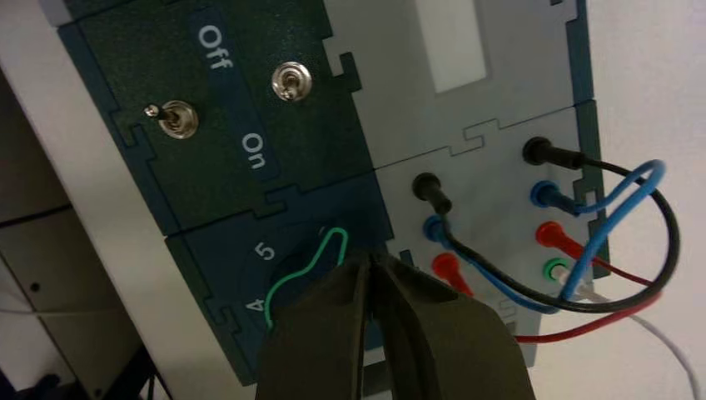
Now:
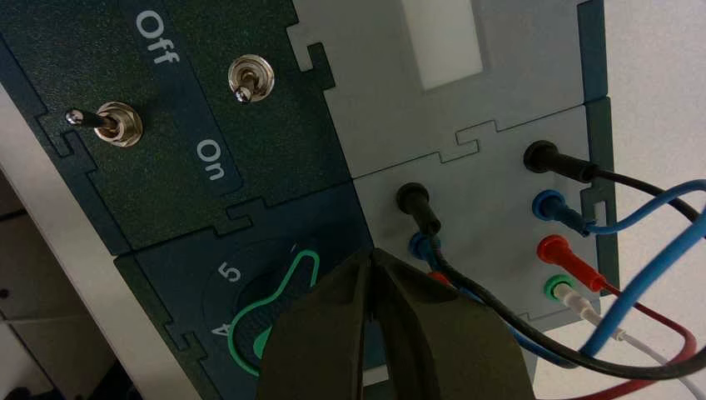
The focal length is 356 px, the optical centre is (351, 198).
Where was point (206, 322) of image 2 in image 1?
[242, 298]
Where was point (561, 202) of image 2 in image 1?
[555, 190]
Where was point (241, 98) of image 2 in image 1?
[287, 97]
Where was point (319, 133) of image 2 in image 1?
[347, 129]
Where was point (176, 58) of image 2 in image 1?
[229, 64]
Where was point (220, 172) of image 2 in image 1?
[261, 161]
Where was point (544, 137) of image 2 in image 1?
[540, 133]
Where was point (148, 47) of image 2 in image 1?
[207, 55]
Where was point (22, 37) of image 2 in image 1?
[106, 48]
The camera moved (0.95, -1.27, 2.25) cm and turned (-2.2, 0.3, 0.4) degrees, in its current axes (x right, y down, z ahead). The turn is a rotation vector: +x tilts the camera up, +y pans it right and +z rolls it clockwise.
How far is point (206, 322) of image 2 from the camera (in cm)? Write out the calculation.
In image 1: (242, 298)
Lens distortion: small
With the camera's turn undone = (242, 298) rotated by (2.2, -0.3, -0.4) degrees = (242, 284)
Disparity in y = 284 - 322 = -38 px
Pixels from centre = 284 - 198 = 86 px
Depth = (focal length * move down - pixels from centre * move ahead) / disparity = (356 * (-1.27) - 86 * 2.25) / (-38) = (-452.12 - 193.5) / (-38) = -645.62 / (-38) = 17.0 cm
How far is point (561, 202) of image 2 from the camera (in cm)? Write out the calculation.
In image 1: (555, 190)
Lens distortion: small
With the camera's turn undone = (555, 190) rotated by (2.2, -0.3, -0.4) degrees = (553, 175)
Disparity in y = 175 - 202 = -27 px
Pixels from centre = 175 - 198 = -23 px
Depth = (focal length * move down - pixels from centre * move ahead) / disparity = (356 * (-1.27) - (-23) * 2.25) / (-27) = (-452.12 - (-51.75)) / (-27) = -400.37 / (-27) = 14.8 cm
